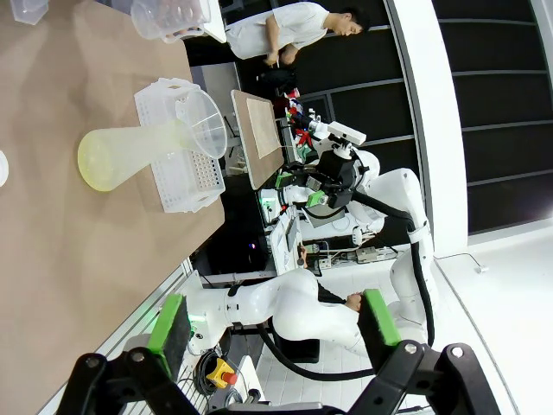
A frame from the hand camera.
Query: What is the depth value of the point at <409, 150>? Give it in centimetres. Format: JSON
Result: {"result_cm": 442}
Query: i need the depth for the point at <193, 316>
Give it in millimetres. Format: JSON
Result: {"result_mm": 819}
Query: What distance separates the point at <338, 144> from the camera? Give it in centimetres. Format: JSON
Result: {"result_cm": 62}
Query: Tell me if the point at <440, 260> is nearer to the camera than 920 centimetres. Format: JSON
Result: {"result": true}
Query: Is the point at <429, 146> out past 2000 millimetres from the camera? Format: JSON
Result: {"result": true}
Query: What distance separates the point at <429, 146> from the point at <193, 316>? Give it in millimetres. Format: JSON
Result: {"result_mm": 4261}
